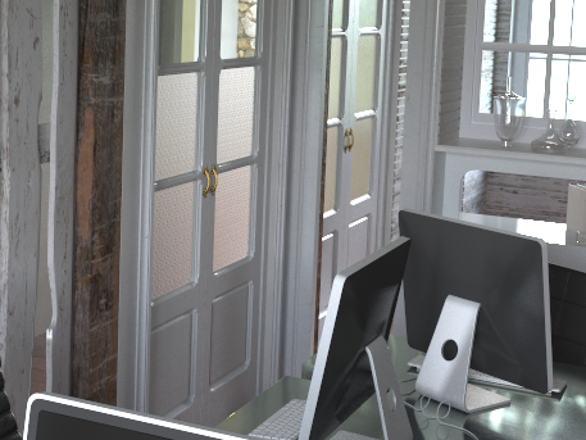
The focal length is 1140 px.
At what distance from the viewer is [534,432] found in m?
2.94

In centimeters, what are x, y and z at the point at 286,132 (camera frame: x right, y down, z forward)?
(-3, -37, 484)

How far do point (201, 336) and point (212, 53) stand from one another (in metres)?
1.10

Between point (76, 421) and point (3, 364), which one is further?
point (3, 364)

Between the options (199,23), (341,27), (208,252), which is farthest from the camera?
(341,27)

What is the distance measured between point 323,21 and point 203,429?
3.46 m

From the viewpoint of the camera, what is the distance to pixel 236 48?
4478 millimetres

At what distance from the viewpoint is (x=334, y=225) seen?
5.70m

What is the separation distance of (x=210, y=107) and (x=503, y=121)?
1.25 meters

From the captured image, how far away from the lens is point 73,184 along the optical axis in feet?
11.6

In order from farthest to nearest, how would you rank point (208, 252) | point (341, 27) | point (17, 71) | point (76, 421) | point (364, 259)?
1. point (341, 27)
2. point (208, 252)
3. point (17, 71)
4. point (364, 259)
5. point (76, 421)

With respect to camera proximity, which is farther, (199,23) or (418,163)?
(418,163)

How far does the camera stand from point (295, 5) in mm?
4823

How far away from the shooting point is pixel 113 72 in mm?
3540

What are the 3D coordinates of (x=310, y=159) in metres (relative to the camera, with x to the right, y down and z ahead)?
(0.08, -0.26, 4.95)

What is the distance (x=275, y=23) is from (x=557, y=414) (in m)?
2.26

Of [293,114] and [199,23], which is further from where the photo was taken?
[293,114]

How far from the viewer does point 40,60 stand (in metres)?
3.25

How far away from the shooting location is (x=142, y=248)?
3836 millimetres

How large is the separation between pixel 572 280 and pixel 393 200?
2571 mm

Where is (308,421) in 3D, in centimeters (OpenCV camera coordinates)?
(3, 43, 251)

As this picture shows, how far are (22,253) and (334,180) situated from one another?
2604mm

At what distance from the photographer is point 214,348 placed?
4.61 meters
